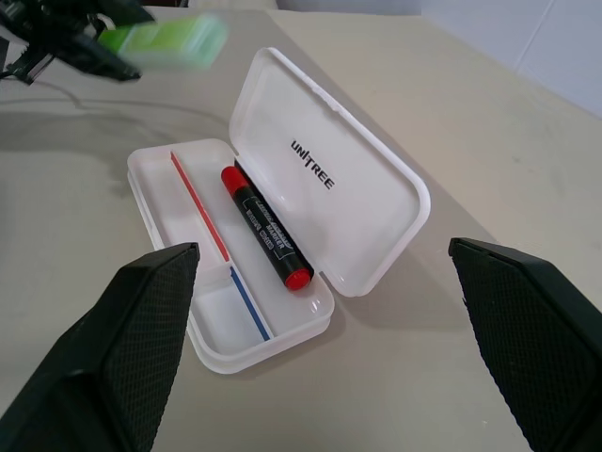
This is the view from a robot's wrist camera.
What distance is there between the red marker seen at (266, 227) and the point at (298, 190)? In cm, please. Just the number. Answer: 3.9
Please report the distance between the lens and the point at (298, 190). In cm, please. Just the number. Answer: 28.3
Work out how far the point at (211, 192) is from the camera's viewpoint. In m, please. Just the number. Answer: 0.324
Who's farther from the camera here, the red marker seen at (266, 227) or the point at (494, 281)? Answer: red marker seen at (266, 227)
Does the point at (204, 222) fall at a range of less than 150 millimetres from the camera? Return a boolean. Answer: false
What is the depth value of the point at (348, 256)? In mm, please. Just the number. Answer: 244
